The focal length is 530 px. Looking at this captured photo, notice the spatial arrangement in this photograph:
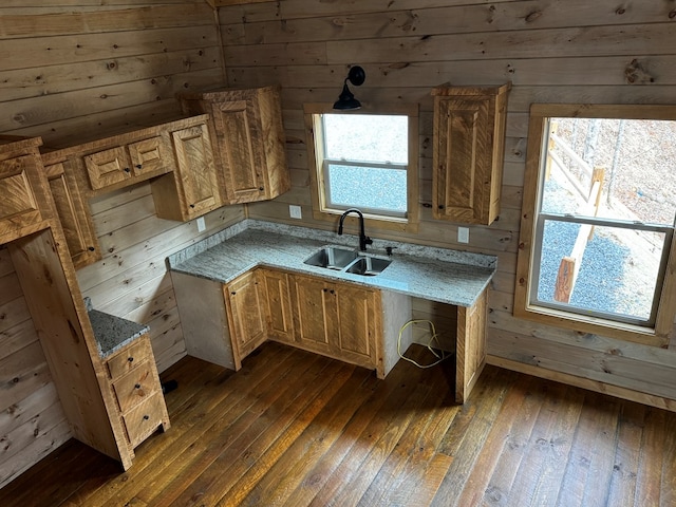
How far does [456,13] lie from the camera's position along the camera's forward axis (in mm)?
3078

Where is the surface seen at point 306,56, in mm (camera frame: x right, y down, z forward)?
(-217, -1374, 3668)

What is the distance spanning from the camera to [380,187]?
3.83m

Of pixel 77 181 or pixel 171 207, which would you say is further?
pixel 171 207

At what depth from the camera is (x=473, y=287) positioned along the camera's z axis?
332cm

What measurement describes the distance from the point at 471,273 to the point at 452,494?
139 centimetres

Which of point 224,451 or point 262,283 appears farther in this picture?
point 262,283

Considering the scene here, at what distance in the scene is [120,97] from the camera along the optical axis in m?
3.33

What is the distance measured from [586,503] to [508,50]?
8.12 feet

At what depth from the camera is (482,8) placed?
9.84 ft

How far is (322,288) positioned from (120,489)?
1.73 meters

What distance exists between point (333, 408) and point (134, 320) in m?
1.52

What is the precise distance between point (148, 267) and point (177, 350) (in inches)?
29.7

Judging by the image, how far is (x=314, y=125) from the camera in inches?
152

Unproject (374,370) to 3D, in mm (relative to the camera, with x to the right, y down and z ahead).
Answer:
(264, 846, 3809)

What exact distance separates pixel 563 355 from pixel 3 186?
3340 mm

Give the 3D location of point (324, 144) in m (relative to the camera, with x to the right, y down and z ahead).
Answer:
(-0.10, -0.82, 3.96)

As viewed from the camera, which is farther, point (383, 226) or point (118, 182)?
point (383, 226)

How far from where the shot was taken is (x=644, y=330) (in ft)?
10.4

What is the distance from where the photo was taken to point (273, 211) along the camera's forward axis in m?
4.37

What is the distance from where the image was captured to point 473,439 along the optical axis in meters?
3.15
